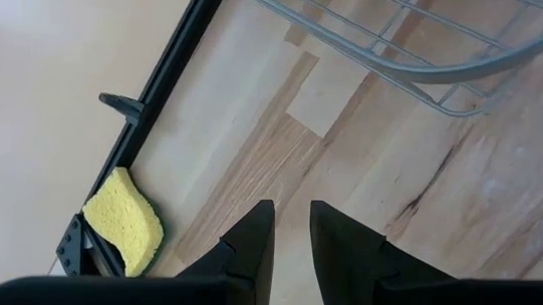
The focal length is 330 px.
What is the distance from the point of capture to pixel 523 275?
184mm

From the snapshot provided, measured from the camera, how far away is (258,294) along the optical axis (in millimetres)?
63

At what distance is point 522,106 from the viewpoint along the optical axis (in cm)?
19.6

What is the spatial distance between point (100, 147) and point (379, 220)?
0.376m

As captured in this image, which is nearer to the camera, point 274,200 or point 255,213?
point 255,213

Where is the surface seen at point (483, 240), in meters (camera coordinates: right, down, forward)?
(0.127, 0.053, 0.196)

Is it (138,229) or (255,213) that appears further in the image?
(138,229)

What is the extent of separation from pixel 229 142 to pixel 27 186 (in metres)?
0.455

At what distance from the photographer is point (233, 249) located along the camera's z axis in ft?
0.227

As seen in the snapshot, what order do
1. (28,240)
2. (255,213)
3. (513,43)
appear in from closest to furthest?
(255,213) < (513,43) < (28,240)

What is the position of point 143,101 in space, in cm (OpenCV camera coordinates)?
(-14.4, -5.6, 35.9)

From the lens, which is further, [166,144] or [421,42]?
[166,144]

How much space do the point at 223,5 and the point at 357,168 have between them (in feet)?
0.727

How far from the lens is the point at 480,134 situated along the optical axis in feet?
0.673

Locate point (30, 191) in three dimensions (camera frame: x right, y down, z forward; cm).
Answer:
(-41.1, 6.6, 53.5)

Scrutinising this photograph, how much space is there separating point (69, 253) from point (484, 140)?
43.7 centimetres

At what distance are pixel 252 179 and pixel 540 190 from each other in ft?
0.650

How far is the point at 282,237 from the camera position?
26.5 centimetres

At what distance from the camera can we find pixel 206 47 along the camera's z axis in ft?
1.125

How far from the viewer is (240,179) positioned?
0.971ft

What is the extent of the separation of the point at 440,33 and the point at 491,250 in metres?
0.143

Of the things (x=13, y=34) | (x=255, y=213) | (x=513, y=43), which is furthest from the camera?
(x=13, y=34)

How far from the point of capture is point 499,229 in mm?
193
